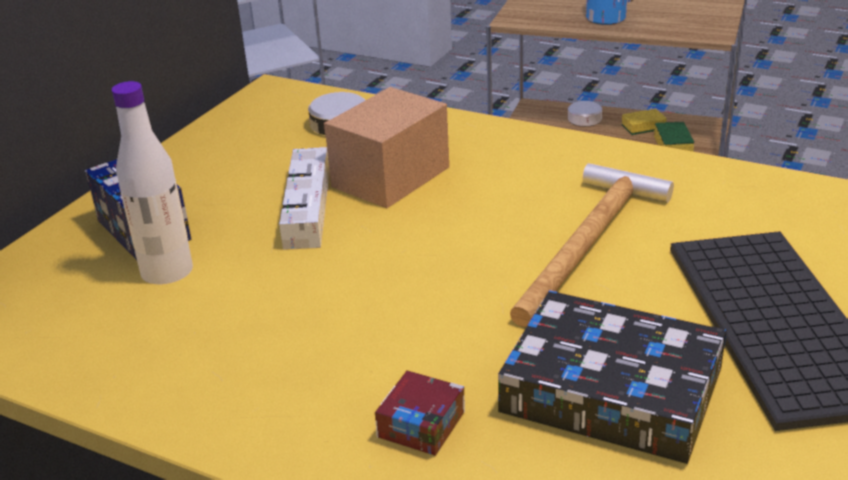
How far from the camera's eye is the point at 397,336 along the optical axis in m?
1.086

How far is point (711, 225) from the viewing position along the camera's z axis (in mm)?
1236

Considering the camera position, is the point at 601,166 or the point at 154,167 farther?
the point at 601,166

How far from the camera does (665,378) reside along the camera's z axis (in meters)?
0.937

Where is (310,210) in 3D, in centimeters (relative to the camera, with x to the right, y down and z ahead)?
(-13.5, -3.5, 123.7)

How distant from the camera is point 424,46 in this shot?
3764mm

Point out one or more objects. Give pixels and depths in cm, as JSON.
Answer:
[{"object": "box", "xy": [613, 374], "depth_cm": 94.5}]

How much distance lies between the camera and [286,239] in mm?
1228

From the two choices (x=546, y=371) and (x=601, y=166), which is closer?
(x=546, y=371)

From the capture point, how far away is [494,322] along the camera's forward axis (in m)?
1.098

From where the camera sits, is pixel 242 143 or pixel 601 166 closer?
pixel 601 166

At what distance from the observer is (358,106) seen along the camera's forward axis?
4.397 feet

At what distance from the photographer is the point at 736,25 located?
2298 millimetres

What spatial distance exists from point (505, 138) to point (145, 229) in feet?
1.748

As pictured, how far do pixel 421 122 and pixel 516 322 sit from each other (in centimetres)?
33.2

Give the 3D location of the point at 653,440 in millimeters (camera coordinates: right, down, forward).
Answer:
(202, 176, 916)

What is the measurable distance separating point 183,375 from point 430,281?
0.953 feet

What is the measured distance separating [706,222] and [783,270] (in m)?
0.140
